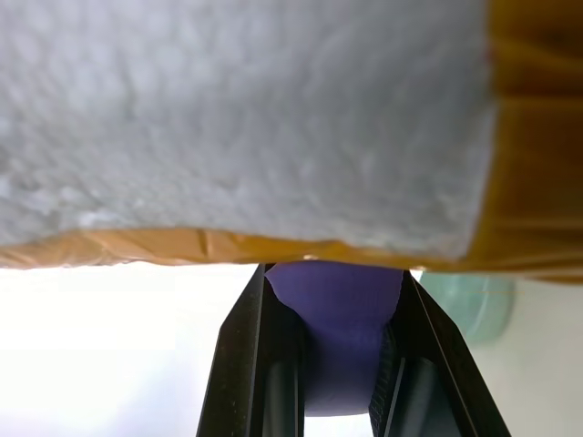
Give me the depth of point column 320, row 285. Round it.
~6 cm

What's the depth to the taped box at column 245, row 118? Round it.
~5 cm

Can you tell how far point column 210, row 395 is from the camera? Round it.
~6 cm

